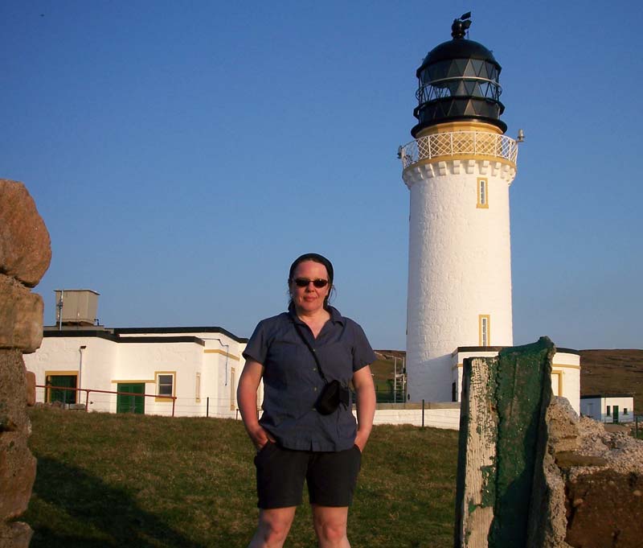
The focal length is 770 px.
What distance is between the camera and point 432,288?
26672 millimetres

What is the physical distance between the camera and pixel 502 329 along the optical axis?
26453mm

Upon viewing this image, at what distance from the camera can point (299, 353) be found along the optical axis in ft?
13.8

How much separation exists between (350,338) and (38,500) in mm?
5252

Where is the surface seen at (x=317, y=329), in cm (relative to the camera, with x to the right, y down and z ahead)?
(-2, 31, 435)

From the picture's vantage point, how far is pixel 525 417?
12.3 ft

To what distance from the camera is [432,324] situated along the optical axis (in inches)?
1047

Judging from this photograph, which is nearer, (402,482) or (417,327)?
(402,482)

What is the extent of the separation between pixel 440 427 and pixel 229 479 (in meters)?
13.6

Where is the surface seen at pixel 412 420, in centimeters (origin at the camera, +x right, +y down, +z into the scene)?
(276, 442, 2333)

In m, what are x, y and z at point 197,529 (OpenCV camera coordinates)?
(-1.20, 2.46, 7.45)

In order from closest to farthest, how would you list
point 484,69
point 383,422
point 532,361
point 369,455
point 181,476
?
point 532,361 < point 181,476 < point 369,455 < point 383,422 < point 484,69

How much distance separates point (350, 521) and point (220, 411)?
18.8m

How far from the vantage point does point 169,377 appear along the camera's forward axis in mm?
25250

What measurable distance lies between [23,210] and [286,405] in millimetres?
1813

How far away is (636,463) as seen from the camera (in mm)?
3637

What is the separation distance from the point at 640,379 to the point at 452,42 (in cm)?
3935

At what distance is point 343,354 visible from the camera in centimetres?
430

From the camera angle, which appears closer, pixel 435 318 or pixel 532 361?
pixel 532 361

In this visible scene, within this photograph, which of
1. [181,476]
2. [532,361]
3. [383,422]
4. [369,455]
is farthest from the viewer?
[383,422]

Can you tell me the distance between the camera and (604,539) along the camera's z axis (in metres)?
3.54

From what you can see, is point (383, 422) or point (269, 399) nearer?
point (269, 399)

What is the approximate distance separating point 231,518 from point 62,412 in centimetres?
1100
